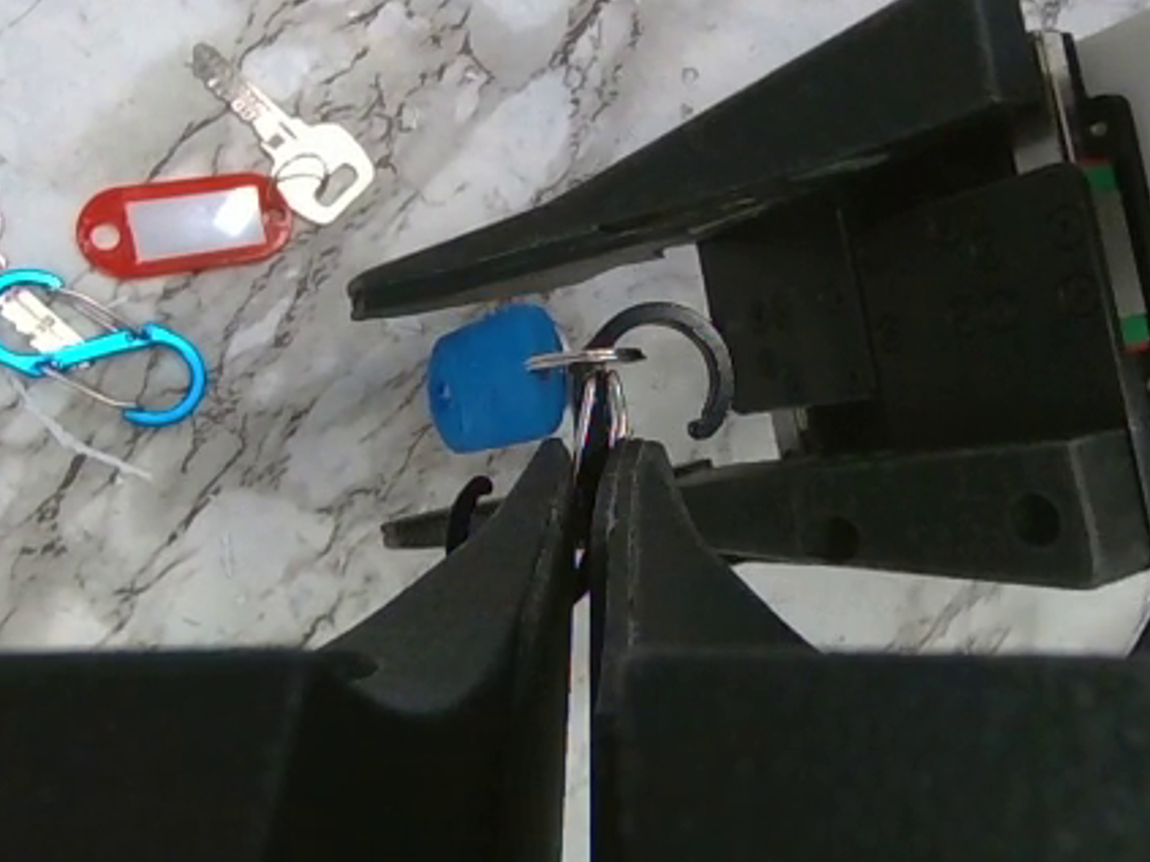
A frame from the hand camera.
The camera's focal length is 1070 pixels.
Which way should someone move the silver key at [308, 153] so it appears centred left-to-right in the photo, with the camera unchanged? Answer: right
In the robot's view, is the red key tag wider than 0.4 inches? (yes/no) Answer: Yes.
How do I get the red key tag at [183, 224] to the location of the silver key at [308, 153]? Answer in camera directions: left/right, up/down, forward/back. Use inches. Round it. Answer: 1 to the right, then 1 up, then 1 forward
